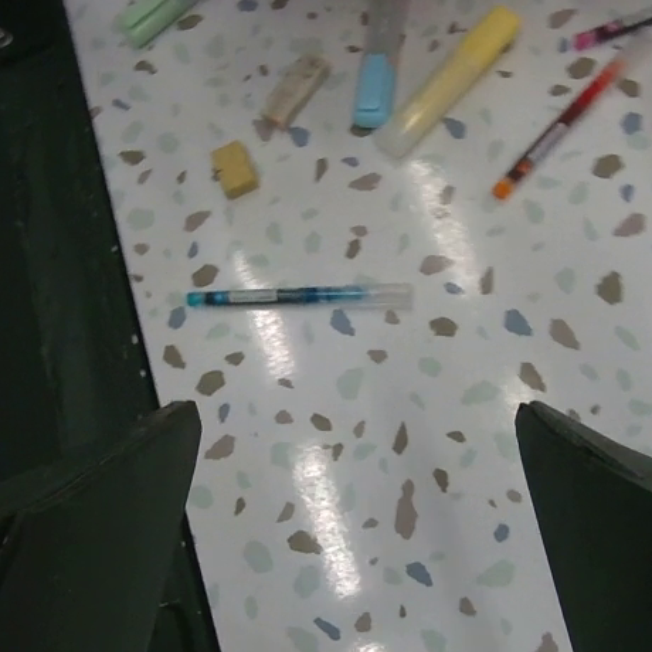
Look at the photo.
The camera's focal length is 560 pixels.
Suppose the image were accidentally flipped top-to-bottom. On which side of centre would the red pen at [639, 43] then be, left or right?
Right.

If the blue pen at [379, 294] and the red pen at [639, 43] were packed in a box in reverse order from how the photo shows them, which side would the blue pen at [379, 294] be on, left or right?
Right.

